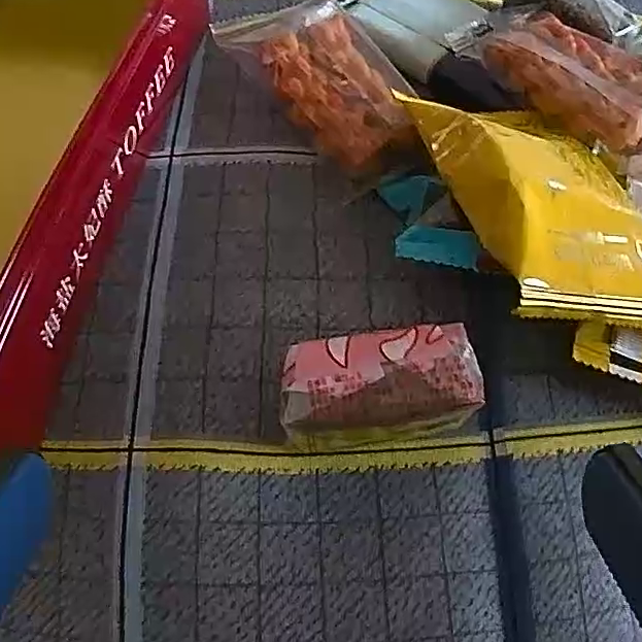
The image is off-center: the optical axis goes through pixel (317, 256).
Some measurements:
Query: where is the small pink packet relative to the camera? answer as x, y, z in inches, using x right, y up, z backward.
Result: 0.4, -1.1, -5.9
